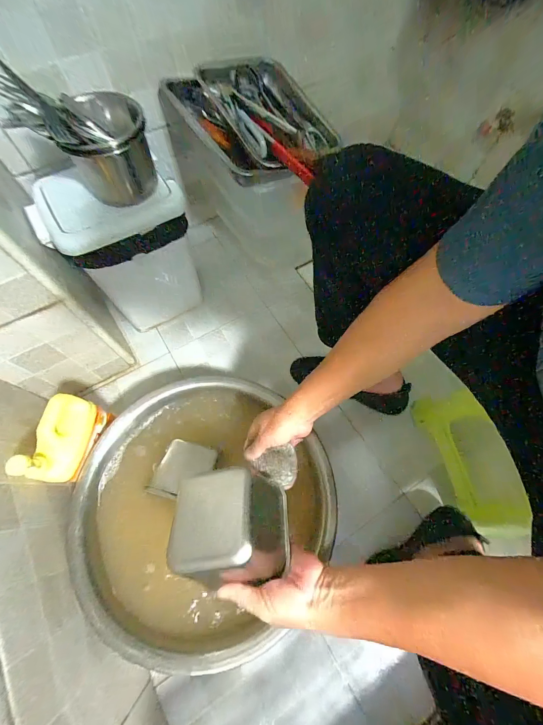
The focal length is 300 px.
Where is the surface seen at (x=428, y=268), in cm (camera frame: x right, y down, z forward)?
(16.8, -10.1, 31.7)

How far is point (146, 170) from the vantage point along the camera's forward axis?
524mm

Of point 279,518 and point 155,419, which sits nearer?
point 279,518

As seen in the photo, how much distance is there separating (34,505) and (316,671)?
57.5 cm

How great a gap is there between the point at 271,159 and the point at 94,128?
308mm

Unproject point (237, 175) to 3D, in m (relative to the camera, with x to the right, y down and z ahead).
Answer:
(-0.066, -0.361, 0.572)

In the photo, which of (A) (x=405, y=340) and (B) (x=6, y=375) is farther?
(B) (x=6, y=375)

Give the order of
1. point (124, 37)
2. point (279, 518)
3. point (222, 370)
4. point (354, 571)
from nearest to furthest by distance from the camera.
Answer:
point (354, 571) → point (279, 518) → point (124, 37) → point (222, 370)

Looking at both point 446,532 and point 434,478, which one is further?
point 434,478

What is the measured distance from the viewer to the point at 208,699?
50.3 centimetres

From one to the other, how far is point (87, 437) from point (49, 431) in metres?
0.07

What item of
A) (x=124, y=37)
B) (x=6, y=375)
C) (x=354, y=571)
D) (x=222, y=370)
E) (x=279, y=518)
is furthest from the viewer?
(x=222, y=370)

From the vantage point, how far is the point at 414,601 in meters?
0.30

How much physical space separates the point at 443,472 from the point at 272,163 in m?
0.71

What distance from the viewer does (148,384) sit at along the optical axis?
0.77 meters

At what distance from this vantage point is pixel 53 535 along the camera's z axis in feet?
1.61

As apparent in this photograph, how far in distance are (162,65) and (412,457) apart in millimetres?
889

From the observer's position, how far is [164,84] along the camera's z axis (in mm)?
584

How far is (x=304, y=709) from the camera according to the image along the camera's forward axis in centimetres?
51.5

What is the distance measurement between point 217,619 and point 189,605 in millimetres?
52

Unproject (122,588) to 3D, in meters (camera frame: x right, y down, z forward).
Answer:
(-0.245, 0.372, 0.489)

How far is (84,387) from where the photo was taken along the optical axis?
72.7 centimetres

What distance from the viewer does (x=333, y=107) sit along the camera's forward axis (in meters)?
0.55
